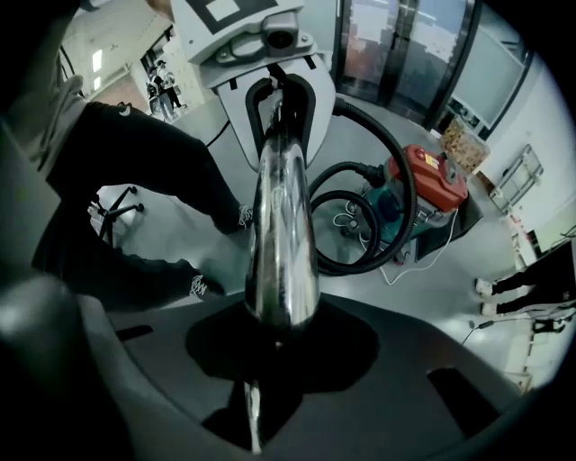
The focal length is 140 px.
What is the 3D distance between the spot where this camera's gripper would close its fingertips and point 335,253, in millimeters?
627

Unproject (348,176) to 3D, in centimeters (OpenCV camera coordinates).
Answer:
(46.8, -35.5, 89.3)

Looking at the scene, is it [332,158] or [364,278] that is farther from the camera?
[332,158]

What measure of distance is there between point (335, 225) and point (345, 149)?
755 millimetres

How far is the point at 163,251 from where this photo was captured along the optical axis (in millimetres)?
716

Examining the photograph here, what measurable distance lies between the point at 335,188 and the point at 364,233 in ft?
1.21

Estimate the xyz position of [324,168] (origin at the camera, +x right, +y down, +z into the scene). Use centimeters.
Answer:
(29.8, -41.3, 93.1)

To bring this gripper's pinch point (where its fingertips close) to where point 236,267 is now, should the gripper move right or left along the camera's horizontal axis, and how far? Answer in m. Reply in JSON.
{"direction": "left", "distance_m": 0.236}

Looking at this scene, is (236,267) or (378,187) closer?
(378,187)

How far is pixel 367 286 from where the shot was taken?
579 millimetres

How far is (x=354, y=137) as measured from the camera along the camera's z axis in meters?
1.12

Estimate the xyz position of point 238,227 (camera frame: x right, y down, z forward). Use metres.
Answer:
(-0.250, 0.011, 0.740)

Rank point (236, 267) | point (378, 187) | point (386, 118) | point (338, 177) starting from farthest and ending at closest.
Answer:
point (386, 118)
point (338, 177)
point (236, 267)
point (378, 187)

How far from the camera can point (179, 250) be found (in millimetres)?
714

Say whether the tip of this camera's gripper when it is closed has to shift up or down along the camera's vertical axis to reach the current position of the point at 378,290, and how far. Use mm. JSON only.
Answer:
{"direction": "down", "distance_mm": 273}

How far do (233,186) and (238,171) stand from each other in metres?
0.15

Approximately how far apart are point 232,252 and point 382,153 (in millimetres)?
1462

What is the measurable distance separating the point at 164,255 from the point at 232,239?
50.1 cm

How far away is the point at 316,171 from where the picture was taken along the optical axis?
923mm

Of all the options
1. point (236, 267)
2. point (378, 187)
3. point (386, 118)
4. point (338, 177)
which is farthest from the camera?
point (386, 118)

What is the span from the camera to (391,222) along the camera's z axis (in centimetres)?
45.0

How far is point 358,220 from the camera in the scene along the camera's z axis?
60.4 centimetres

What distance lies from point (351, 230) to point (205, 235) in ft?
2.64

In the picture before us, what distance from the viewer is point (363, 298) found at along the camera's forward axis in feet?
1.83

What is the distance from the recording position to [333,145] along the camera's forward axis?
3.458 feet

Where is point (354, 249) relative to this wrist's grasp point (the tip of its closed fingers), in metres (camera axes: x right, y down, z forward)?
(0.377, 0.076, 0.557)

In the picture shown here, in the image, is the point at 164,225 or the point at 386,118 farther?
the point at 386,118
